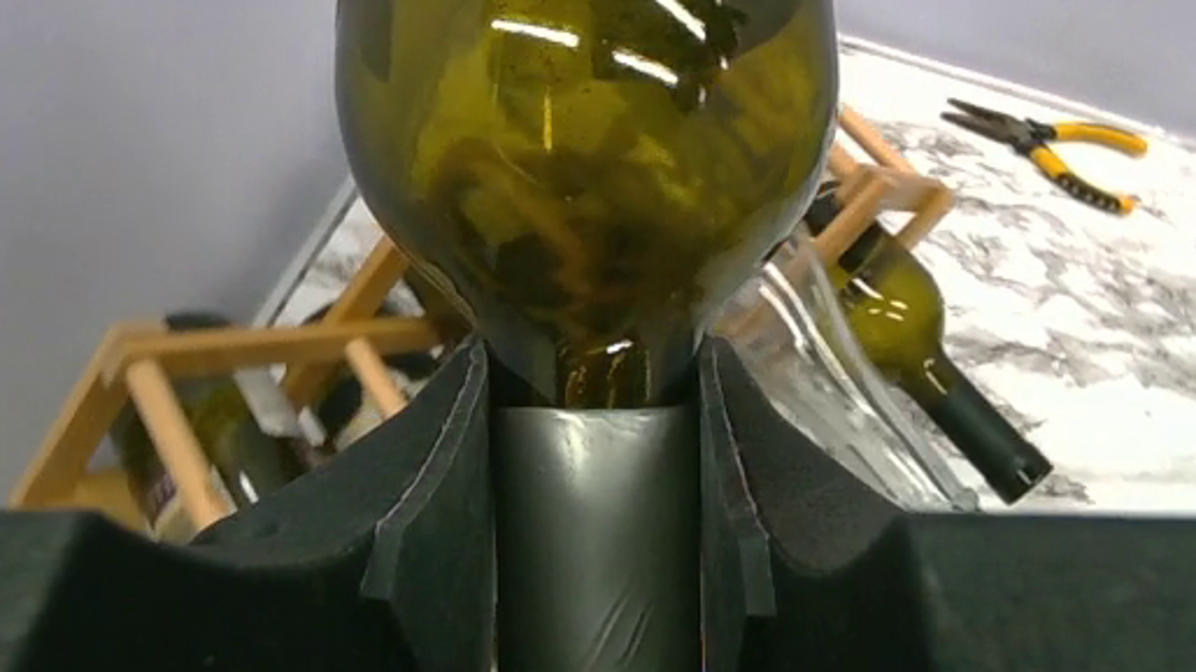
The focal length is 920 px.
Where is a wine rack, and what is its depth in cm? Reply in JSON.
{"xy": [136, 361], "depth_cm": 35.9}
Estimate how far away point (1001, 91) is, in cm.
77.0
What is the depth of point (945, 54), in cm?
78.2
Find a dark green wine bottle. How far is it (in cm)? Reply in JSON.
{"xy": [585, 36], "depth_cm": 10.5}
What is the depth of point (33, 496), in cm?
39.2
